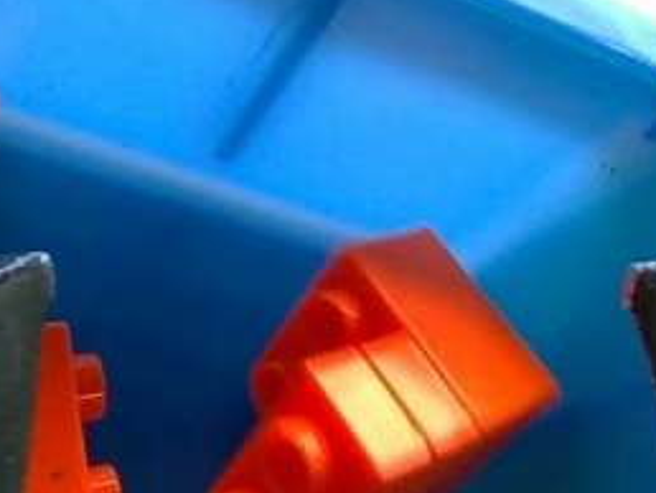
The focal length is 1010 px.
<question>How far does the spot at pixel [306, 184] lie from the point of view of this shot, in centimetres?</question>
<answer>17.0 cm</answer>
<question>How far does the spot at pixel [36, 217] lie from the point of view of this shot, in centimetres?</question>
<answer>15.6 cm</answer>
<question>How far does the spot at pixel [395, 90] lie from the point of view of this shot, in centimetres?</question>
<answer>14.6 cm</answer>
<question>How far does the spot at pixel [392, 115] lie from the point of view of this shot, in centimetres?</question>
<answer>15.2 cm</answer>
<question>How far does the spot at pixel [441, 194] lie from the point of view of this shot, in centimetres?</question>
<answer>16.8 cm</answer>
